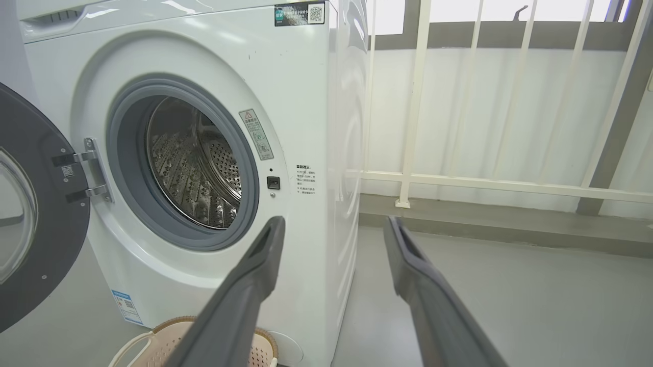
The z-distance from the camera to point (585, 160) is 1.076 metres.
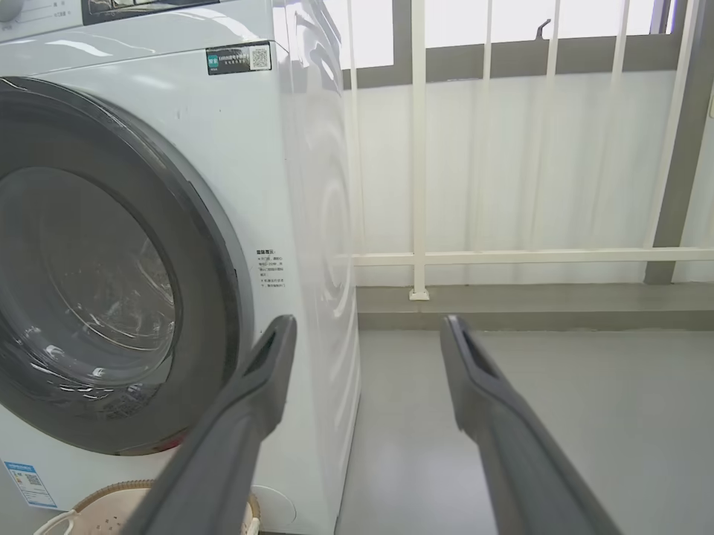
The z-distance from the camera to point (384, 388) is 0.959 metres.
